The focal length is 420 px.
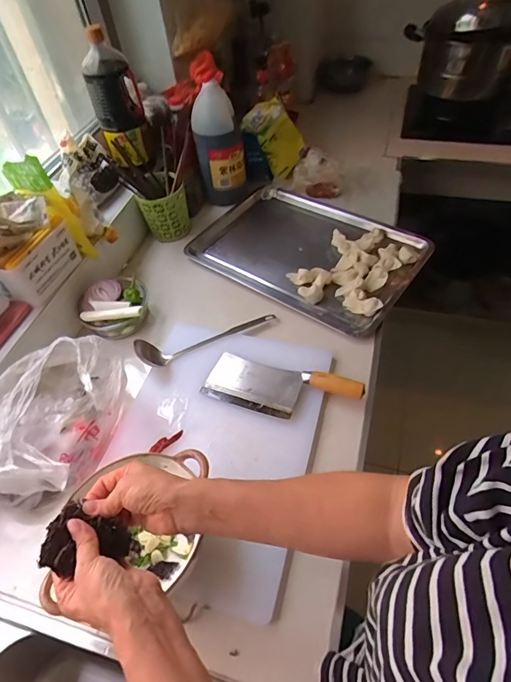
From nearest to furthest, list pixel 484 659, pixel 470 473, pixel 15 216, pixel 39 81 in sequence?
pixel 484 659, pixel 470 473, pixel 15 216, pixel 39 81

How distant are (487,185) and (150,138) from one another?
99.9 centimetres

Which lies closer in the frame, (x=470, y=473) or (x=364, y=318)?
(x=470, y=473)

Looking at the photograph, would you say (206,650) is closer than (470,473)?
No

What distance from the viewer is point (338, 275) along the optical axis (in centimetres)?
90.9

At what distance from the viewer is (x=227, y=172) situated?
1.05 metres

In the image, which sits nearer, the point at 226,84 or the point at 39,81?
the point at 39,81

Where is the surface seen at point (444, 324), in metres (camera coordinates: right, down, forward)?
(0.806, -0.071, 1.772)

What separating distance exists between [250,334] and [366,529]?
1.607 feet

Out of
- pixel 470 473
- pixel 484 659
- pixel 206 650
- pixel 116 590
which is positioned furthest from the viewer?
pixel 206 650

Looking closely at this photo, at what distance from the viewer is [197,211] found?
3.637 feet

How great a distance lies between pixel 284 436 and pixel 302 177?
68.4cm

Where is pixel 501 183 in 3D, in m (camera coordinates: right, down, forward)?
(0.743, -0.475, 1.254)

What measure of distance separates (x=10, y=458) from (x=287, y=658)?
42.5 cm

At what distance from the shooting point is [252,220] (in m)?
1.08

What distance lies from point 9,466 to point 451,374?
73.15 inches

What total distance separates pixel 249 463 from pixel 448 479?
386mm

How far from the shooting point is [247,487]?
413 millimetres

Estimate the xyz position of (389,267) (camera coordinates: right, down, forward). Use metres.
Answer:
(0.287, -0.158, 0.890)

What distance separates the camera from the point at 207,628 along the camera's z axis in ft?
1.73

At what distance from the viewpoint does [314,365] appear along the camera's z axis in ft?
2.52

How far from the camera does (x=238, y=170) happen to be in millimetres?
1075

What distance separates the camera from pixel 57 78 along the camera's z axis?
1.17m
